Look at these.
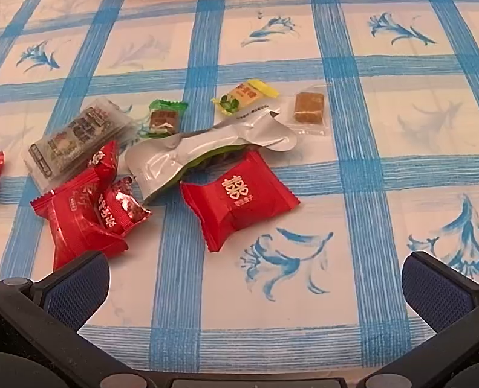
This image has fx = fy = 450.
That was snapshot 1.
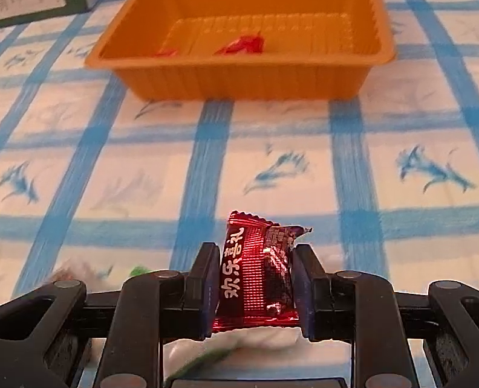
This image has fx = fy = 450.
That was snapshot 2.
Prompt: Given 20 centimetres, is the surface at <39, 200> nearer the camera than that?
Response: no

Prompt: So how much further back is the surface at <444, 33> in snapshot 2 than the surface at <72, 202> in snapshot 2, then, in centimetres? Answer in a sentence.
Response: The distance from the camera to the surface at <444, 33> in snapshot 2 exceeds that to the surface at <72, 202> in snapshot 2 by 9.3 centimetres.

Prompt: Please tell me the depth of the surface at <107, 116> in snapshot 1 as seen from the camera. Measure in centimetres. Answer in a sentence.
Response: The surface at <107, 116> in snapshot 1 has a depth from the camera of 32.5 centimetres.

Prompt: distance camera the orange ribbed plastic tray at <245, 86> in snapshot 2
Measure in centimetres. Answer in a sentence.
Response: The camera is separated from the orange ribbed plastic tray at <245, 86> in snapshot 2 by 39.4 centimetres.

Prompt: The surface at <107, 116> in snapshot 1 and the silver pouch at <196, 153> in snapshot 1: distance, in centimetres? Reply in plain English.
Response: Straight-line distance, the surface at <107, 116> in snapshot 1 to the silver pouch at <196, 153> in snapshot 1: 8.3 centimetres.

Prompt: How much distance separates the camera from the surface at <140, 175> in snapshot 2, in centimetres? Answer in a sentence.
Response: As far as I can tell, the surface at <140, 175> in snapshot 2 is 36.7 centimetres from the camera.

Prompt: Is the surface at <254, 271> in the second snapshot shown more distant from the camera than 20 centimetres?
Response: no

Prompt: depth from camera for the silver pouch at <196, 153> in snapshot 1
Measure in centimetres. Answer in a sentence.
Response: Relative to the camera, the silver pouch at <196, 153> in snapshot 1 sits at a depth of 29.5 centimetres.

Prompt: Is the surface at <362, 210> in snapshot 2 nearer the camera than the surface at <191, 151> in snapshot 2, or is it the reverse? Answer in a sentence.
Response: Of the surface at <362, 210> in snapshot 2 and the surface at <191, 151> in snapshot 2, the one in front from the camera's view is the surface at <362, 210> in snapshot 2.

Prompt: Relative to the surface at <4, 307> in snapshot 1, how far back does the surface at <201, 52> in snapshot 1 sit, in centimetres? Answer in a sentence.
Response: The distance from the camera to the surface at <201, 52> in snapshot 1 exceeds that to the surface at <4, 307> in snapshot 1 by 31.0 centimetres.

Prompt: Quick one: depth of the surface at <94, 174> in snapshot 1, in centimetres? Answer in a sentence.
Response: The surface at <94, 174> in snapshot 1 has a depth from the camera of 30.1 centimetres.

